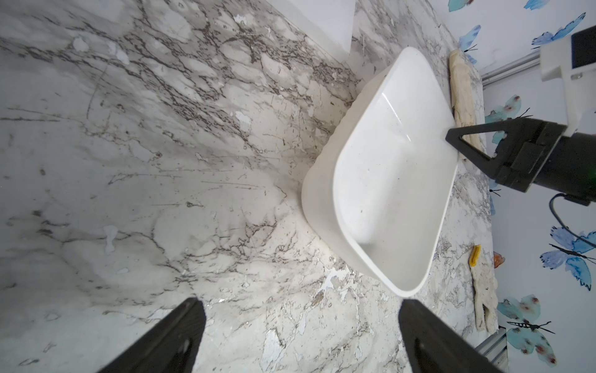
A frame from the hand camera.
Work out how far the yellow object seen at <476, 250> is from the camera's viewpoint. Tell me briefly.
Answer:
The camera is separated from the yellow object seen at <476, 250> by 0.484m.
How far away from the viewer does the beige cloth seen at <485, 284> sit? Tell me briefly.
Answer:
Measured from the camera, the beige cloth seen at <485, 284> is 0.501m away.
